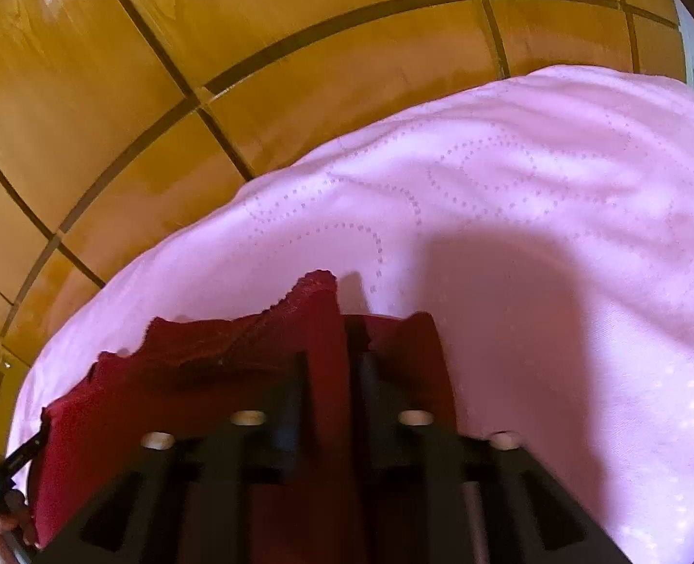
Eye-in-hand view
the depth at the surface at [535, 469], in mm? roughly 55 mm
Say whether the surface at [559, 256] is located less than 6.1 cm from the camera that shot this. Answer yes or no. no
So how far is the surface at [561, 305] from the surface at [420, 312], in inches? roughly 2.6 in
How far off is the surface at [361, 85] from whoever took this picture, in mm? roughly 298 mm
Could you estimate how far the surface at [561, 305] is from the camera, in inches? roughly 4.3 in
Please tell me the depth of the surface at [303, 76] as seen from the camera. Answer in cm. roughly 28.2 cm
